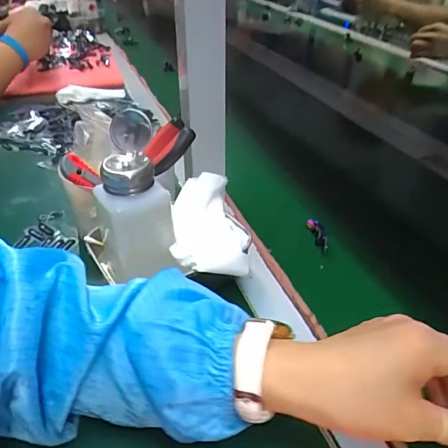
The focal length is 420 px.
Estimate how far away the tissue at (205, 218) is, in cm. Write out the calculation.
Opposite edges: (210, 172), (210, 273)
Actual span ≈ 9.3 cm
Apparent span = 273 − 172 = 101 px
Distance = focal length × actual span ÷ apparent span = 420 × 9.3 ÷ 101 = 38.7 cm
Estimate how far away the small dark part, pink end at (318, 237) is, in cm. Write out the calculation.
Opposite edges: (309, 218), (325, 252)
Actual span ≈ 4.1 cm
Apparent span = √((325 − 309)² + (252 − 218)²) = 38 px
Distance = focal length × actual span ÷ apparent span = 420 × 4.1 ÷ 38 = 45.3 cm
